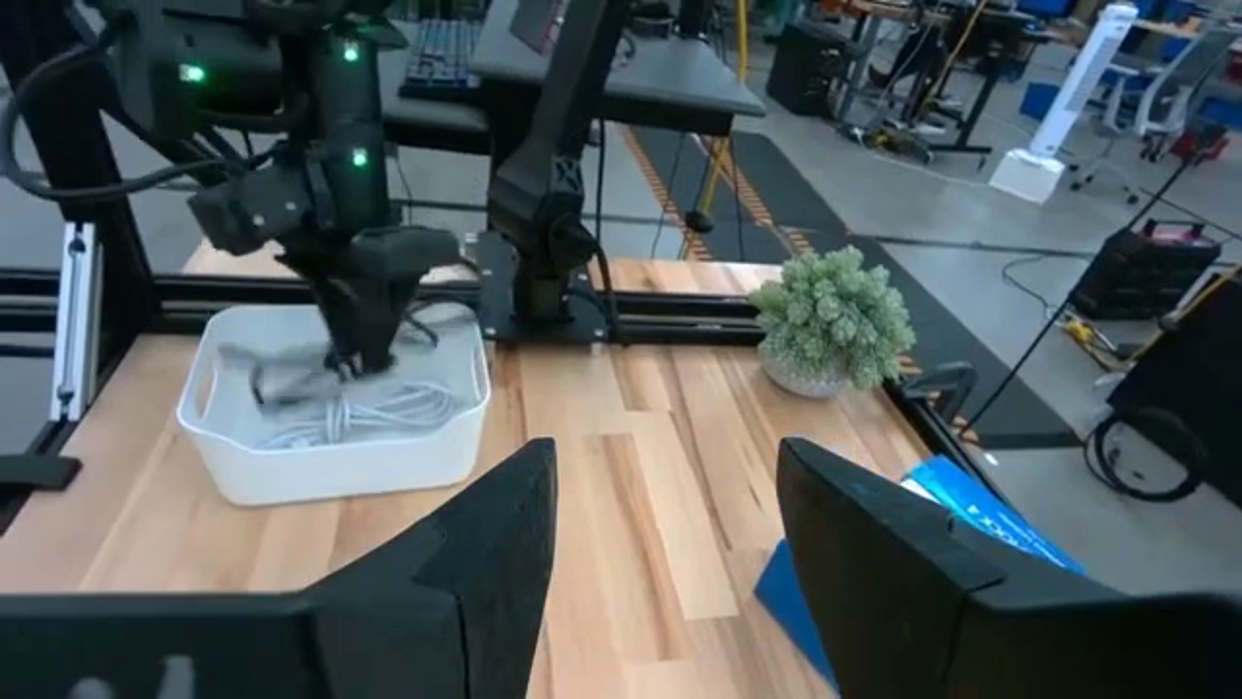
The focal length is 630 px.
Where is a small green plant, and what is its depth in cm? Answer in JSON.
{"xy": [835, 317], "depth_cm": 55.5}
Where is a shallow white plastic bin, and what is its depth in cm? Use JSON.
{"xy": [391, 463], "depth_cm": 44.5}
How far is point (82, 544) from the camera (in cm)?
39.6
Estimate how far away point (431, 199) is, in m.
2.667
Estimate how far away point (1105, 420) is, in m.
2.015
